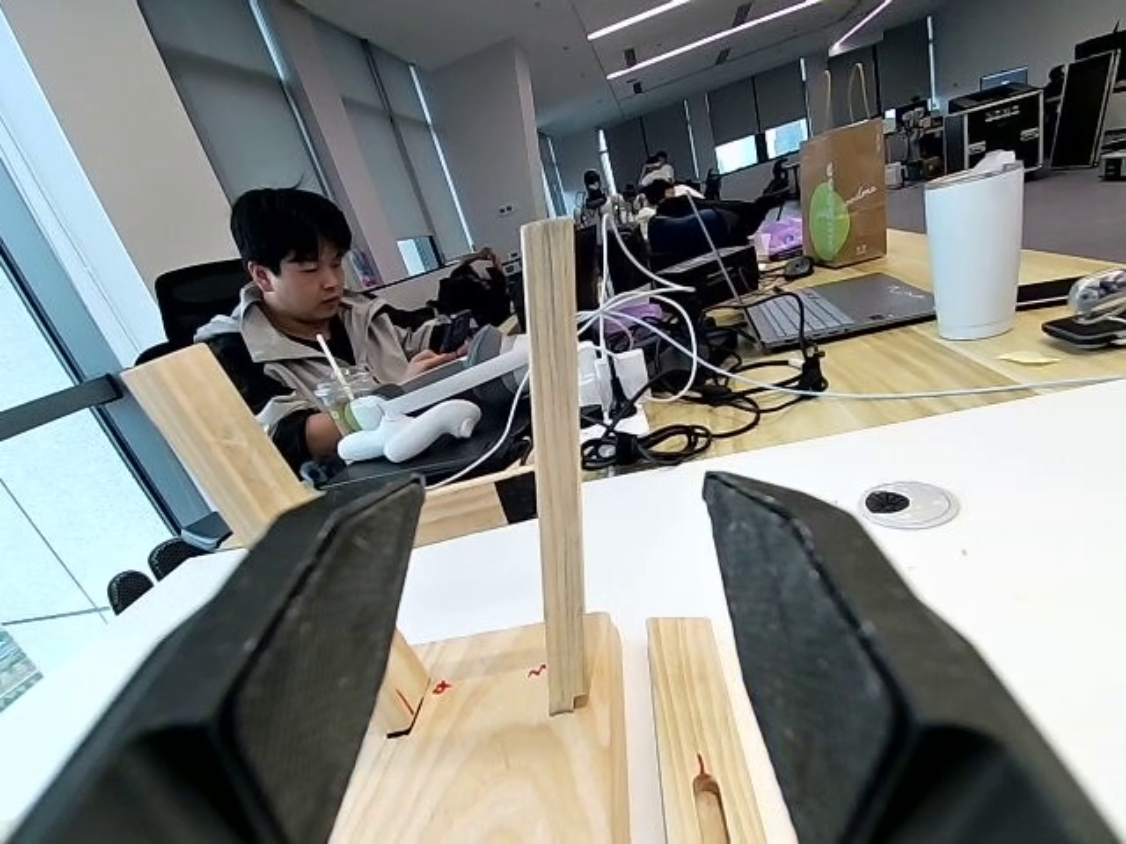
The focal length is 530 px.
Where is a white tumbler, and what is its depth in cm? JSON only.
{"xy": [975, 206], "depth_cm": 55.0}
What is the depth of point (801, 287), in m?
1.03
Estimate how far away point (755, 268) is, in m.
1.19
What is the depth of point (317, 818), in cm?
6.6
